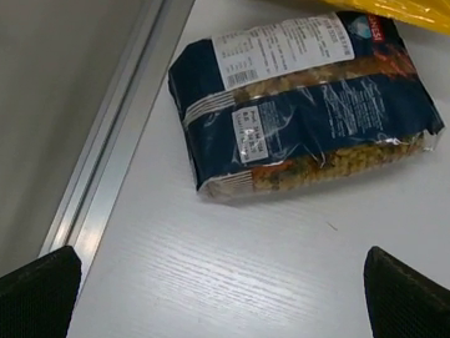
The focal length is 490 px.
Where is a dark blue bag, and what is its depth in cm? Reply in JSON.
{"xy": [307, 107], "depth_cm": 35.4}
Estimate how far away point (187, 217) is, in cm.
39.8
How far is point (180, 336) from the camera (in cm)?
37.3
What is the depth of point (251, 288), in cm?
38.2
